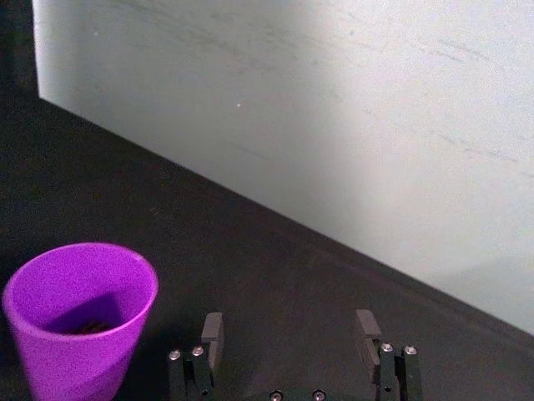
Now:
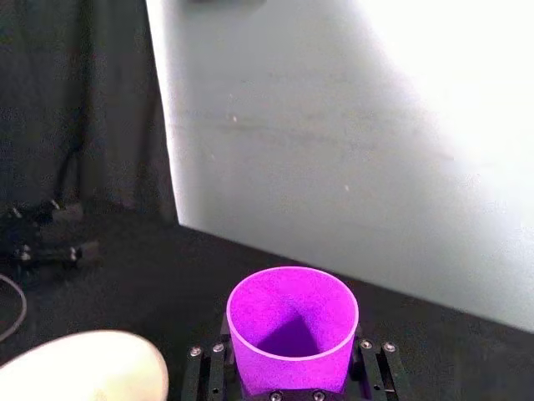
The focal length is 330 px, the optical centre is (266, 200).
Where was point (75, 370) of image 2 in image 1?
out of view
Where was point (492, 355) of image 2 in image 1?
[317, 260]
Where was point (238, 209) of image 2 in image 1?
[118, 104]
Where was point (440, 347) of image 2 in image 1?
[277, 249]
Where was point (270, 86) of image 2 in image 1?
out of view
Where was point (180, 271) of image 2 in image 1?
[15, 139]
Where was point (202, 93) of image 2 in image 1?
out of view
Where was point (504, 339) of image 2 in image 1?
[331, 250]
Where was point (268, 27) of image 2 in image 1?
out of view
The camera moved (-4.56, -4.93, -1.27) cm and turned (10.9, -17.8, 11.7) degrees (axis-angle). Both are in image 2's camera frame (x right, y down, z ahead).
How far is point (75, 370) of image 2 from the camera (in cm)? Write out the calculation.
Same point in image 1: out of view, so can't triangulate
Depth by eye ~ 26.5 cm
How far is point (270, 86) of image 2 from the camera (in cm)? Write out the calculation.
Same point in image 1: out of view, so can't triangulate
Depth by eye ~ 79.3 cm
